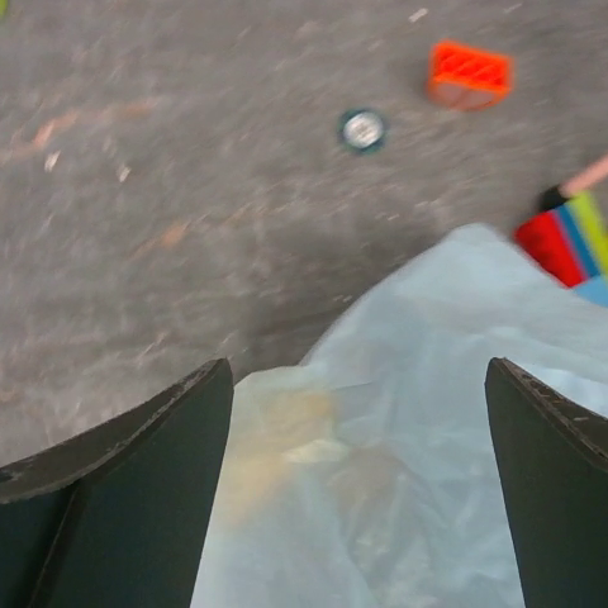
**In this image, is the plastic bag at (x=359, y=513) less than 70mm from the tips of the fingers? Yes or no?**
no

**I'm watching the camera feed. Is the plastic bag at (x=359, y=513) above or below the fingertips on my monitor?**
below

